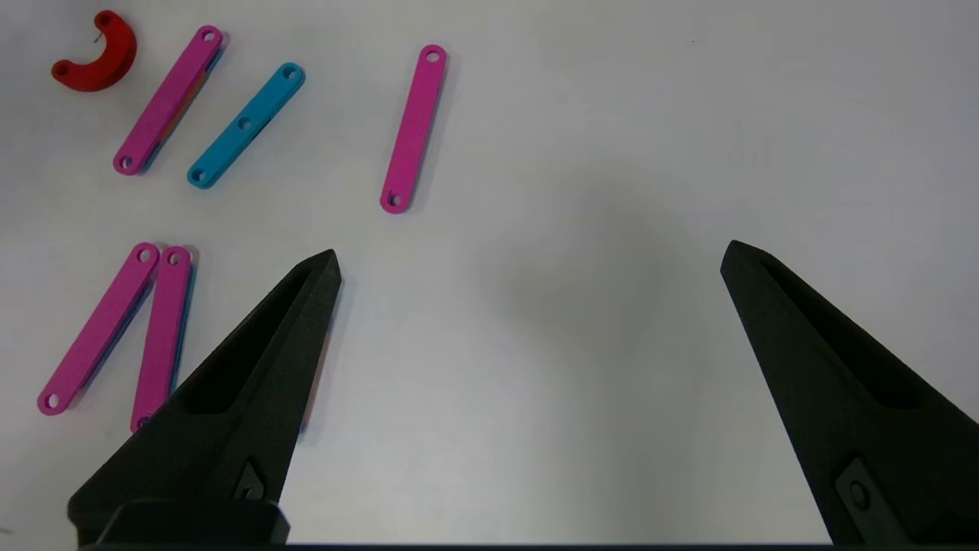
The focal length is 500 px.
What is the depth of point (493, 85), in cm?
37.1
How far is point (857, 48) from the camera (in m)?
0.366
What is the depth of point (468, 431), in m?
0.327
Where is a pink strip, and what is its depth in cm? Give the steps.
Location: (430, 71)
Opposite edges: (392, 213), (437, 45)
Span in the image = sqrt((437 - 392)^2 + (213 - 45)^2) = 174 px
Real span: about 13.1 cm
Depth = focal length * real span / span in the image = 500 * 13.1 / 174 = 37.6 cm
